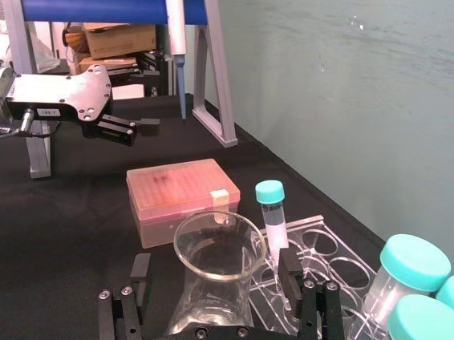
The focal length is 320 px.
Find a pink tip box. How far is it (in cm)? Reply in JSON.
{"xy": [167, 193], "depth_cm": 35.3}
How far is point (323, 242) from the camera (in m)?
0.31
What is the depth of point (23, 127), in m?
0.29
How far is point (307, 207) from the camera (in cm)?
42.7
